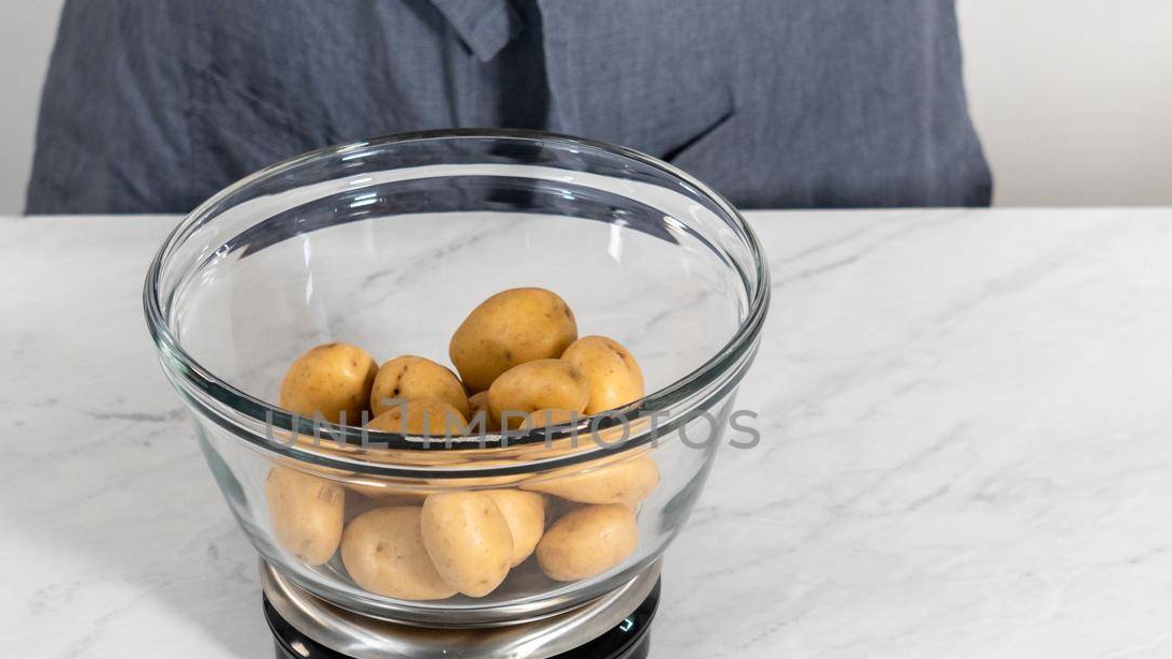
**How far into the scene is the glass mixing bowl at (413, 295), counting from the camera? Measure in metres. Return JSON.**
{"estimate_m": 1.118}

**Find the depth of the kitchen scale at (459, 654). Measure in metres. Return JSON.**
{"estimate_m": 0.958}

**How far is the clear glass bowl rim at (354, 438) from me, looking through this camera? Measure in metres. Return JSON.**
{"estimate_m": 0.886}

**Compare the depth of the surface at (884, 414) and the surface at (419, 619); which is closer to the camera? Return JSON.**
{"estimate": "surface at (419, 619)"}

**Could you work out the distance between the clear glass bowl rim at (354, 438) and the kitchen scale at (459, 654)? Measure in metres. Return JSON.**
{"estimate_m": 0.124}

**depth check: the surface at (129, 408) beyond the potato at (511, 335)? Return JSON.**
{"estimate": true}

